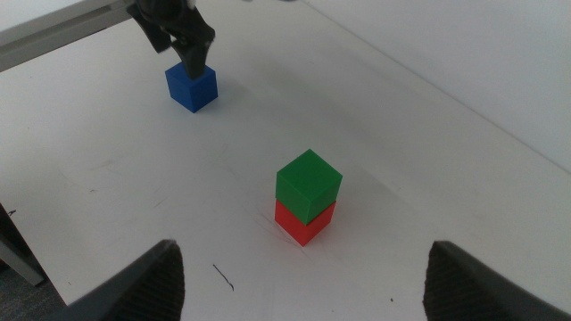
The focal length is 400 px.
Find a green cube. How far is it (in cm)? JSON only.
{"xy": [308, 184], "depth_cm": 41.1}
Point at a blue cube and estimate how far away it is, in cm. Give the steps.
Pixel: (193, 93)
Endpoints: (169, 92), (215, 80)
Size in pixels = √((215 − 169)² + (92 − 80)²) = 48 px
Actual size ≈ 7.2 cm
Distance from the camera = focal length × actual size ÷ size in pixels = 400 × 7.2 ÷ 48 = 60.0 cm
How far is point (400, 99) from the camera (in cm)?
63.6
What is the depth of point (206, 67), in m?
0.58
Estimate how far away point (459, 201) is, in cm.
53.7
